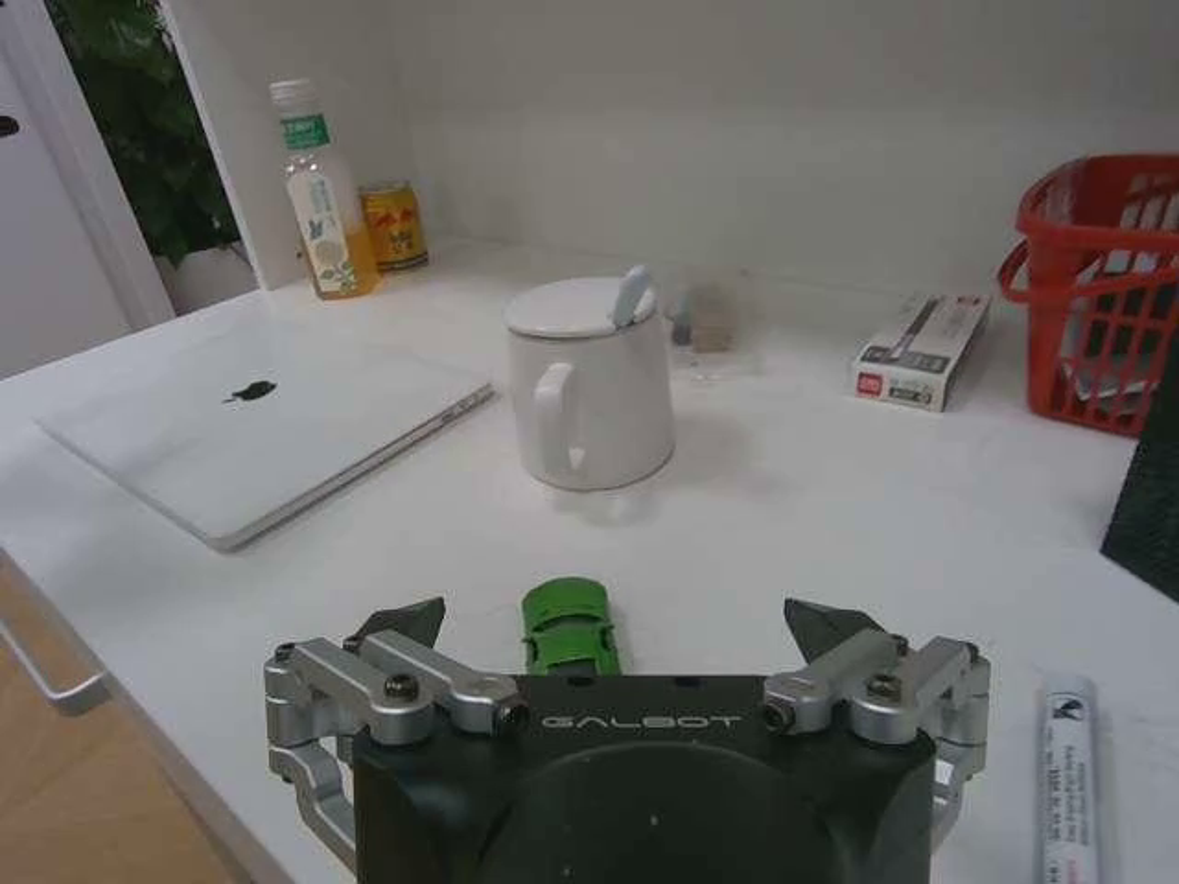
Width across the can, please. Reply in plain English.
Side to side, the width of the can is about 58 millimetres.
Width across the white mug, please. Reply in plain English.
Side to side, the width of the white mug is about 86 millimetres.
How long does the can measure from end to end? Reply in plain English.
At its longest, the can measures roughly 89 millimetres.
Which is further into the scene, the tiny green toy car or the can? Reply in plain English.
Given the tiny green toy car and the can, the farther one from the lens is the can.
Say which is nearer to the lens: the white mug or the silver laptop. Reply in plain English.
Depth-wise, of the white mug and the silver laptop, the nearer is the white mug.
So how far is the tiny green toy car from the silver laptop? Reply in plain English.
A straight line from the tiny green toy car to the silver laptop would be 304 millimetres long.
